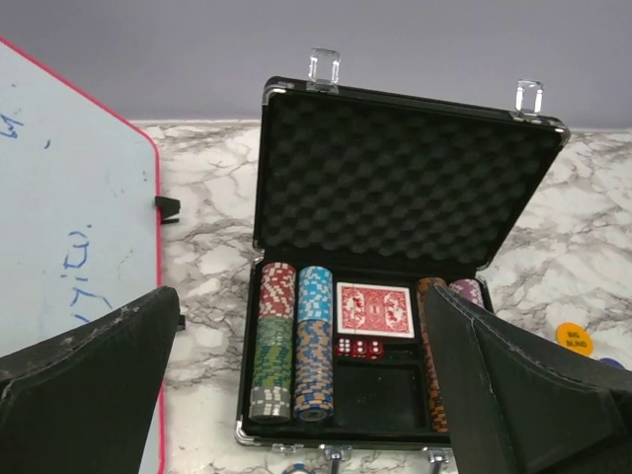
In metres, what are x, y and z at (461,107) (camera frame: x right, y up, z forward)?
(0.138, 0.123, 0.404)

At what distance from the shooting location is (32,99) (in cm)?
42.8

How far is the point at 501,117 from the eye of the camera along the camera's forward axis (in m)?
0.401

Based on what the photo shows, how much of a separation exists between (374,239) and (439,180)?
10.7cm

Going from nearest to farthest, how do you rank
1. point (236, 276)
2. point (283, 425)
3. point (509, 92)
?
1. point (283, 425)
2. point (236, 276)
3. point (509, 92)

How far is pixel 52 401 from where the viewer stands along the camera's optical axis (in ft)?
0.256

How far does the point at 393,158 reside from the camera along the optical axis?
43.9 cm

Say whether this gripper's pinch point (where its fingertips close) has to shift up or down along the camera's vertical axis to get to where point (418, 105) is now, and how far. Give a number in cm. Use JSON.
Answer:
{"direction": "up", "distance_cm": 14.2}

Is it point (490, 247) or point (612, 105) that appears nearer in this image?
point (490, 247)

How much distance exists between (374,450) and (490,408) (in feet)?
1.284

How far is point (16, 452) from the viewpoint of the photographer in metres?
0.069

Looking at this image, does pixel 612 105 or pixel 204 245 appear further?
pixel 612 105

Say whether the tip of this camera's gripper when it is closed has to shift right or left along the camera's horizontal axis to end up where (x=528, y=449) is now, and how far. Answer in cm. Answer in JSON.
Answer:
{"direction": "right", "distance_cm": 4.4}

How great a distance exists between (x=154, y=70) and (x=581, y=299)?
68.2 centimetres

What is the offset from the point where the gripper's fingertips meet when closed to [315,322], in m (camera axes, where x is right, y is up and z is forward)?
(0.004, -0.072, 0.312)

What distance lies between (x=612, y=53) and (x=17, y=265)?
88.4cm

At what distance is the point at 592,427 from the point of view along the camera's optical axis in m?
0.060

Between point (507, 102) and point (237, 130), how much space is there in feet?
1.560

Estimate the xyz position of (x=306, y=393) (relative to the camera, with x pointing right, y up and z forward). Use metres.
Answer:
(-0.009, -0.154, 0.419)

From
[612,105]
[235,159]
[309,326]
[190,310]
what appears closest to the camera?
[309,326]

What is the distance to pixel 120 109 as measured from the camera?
2.126ft

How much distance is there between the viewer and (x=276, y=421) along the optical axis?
41.3 cm

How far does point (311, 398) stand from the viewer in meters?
0.415

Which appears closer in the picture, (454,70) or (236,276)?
(236,276)

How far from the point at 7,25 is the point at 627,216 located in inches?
37.11

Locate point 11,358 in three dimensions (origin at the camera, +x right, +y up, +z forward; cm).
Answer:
(-6.1, -2.4, 8.5)

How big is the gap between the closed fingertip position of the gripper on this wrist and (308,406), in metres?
0.299
